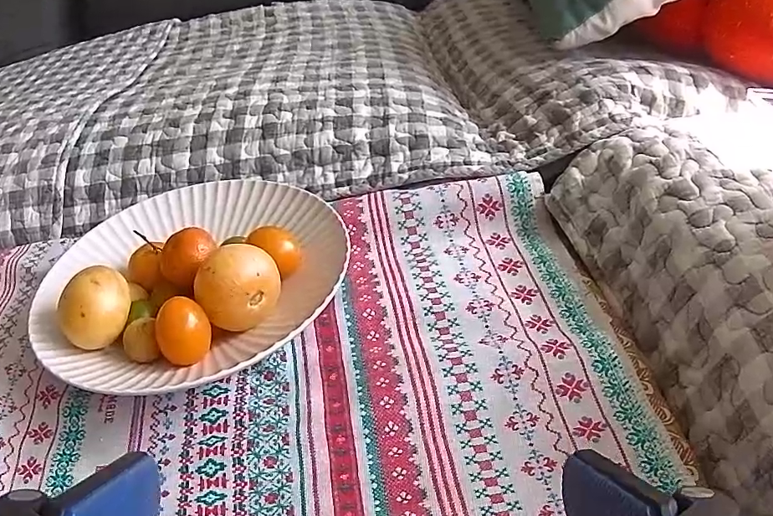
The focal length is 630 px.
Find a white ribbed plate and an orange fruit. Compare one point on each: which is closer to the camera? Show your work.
White ribbed plate: at (228, 208), depth ≈ 44.4 cm
Orange fruit: at (181, 322), depth ≈ 32.5 cm
Compare the depths: 32.5 < 44.4
Answer: orange fruit
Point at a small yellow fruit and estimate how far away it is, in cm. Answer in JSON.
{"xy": [94, 303], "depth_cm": 32.9}
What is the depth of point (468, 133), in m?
0.483
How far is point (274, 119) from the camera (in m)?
0.497
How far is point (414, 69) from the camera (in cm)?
59.2
